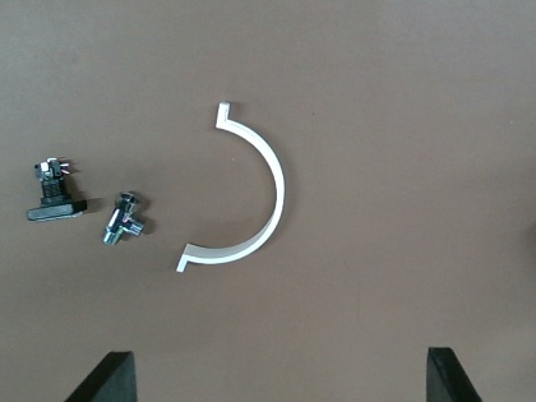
1. Guess how far the white curved clip is from the lens. In centimetres, please. No need to be exact. Digits only.
55
2. Side of the white curved clip with respect to the end effector: left or right?
left
